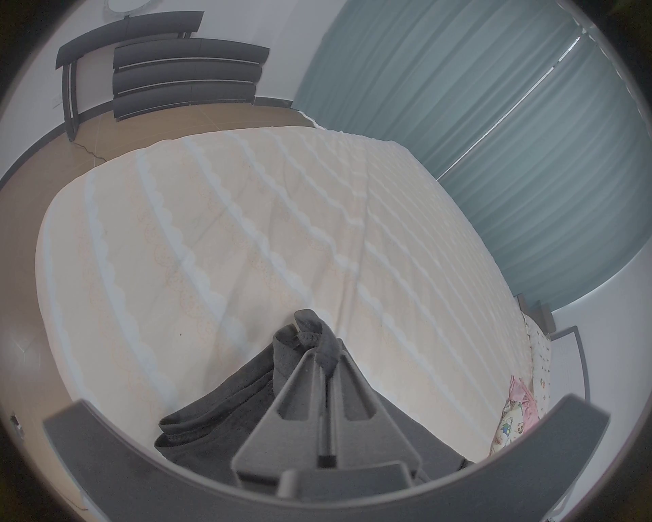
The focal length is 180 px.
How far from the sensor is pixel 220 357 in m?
0.122

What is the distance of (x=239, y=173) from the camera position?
0.225 metres

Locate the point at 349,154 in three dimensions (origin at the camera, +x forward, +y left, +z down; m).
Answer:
(0.438, -0.067, -0.291)

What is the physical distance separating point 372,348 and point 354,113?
1.895 metres

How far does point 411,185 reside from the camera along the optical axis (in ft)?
1.894

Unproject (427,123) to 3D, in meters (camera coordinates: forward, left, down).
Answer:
(1.025, -0.785, -1.055)

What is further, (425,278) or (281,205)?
(425,278)

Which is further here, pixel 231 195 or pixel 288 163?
pixel 288 163

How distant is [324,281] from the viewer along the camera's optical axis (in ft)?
0.684

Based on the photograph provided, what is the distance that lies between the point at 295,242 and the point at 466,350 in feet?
1.337

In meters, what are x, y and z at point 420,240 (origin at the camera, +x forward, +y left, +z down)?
(0.384, -0.225, -0.047)

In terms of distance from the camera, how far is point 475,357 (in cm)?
29.6

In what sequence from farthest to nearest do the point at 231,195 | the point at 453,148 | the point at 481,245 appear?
the point at 453,148 > the point at 481,245 > the point at 231,195

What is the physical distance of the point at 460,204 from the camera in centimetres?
114.4

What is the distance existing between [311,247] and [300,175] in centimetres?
15.0

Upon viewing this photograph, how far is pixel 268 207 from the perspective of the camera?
224mm

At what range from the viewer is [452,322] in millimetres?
304

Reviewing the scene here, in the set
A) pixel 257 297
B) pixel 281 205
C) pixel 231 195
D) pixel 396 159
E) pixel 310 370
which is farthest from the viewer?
pixel 396 159

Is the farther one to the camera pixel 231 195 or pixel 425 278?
pixel 425 278

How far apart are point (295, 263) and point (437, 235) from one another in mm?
456

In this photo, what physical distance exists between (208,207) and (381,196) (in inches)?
14.07

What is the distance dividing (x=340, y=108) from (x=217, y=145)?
5.871ft

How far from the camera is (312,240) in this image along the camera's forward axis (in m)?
0.231
